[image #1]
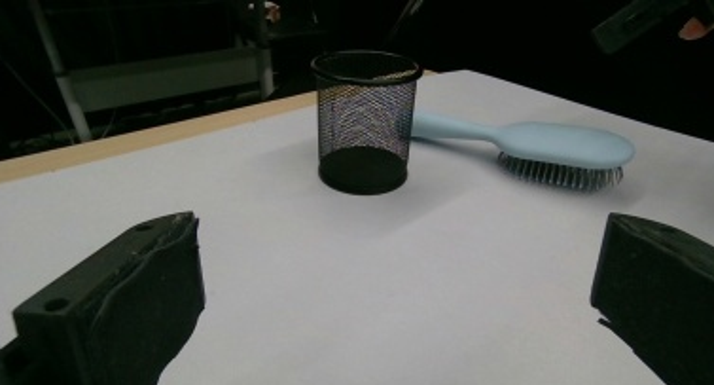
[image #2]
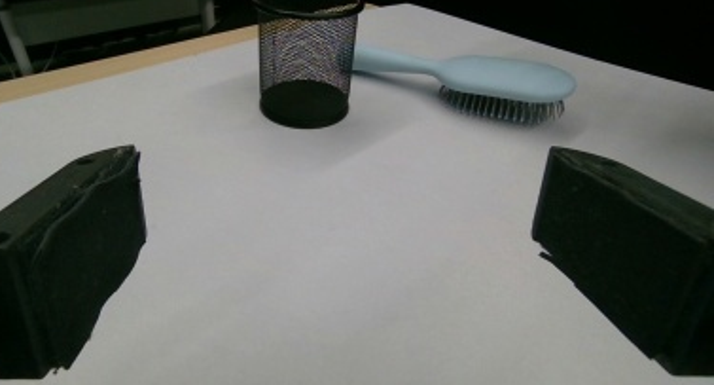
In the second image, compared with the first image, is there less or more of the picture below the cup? more
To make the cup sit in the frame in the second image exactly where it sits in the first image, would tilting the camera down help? no
